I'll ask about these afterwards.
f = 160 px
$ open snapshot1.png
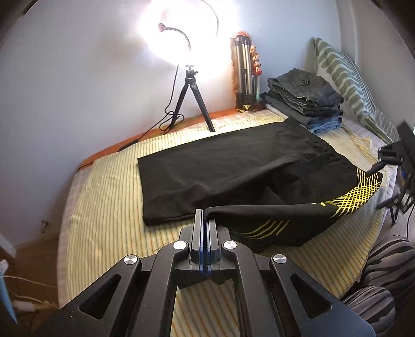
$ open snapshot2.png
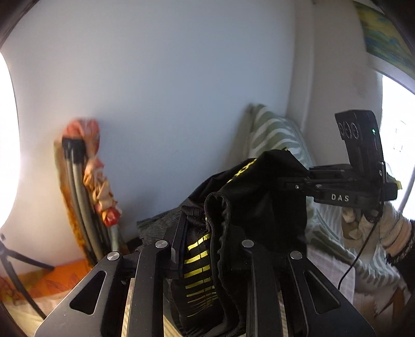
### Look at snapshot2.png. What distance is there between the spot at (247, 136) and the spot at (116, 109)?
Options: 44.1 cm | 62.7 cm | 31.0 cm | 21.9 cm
44.1 cm

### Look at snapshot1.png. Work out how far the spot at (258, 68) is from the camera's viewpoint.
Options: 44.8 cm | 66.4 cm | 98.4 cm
44.8 cm

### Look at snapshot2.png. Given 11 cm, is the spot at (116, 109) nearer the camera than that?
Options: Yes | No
No

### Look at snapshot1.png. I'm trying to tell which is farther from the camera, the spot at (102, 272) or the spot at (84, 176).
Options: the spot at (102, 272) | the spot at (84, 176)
the spot at (84, 176)

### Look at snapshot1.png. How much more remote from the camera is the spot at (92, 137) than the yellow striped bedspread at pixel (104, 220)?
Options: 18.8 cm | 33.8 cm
18.8 cm

